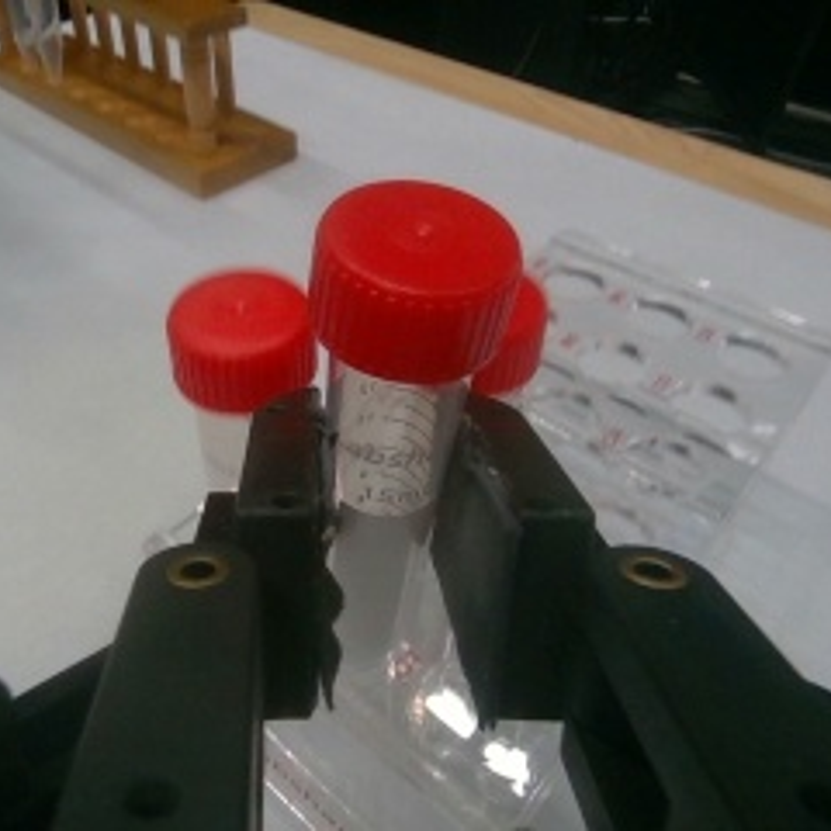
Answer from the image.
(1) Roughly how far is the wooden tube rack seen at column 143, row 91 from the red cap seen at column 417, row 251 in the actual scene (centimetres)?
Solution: That's roughly 44.4cm.
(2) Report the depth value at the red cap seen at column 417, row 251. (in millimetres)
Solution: The red cap seen at column 417, row 251 sits about 59mm away.
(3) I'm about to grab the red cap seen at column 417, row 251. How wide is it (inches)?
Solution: About 0.6in, judging by the image.
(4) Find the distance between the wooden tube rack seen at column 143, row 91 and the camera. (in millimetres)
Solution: 451mm.
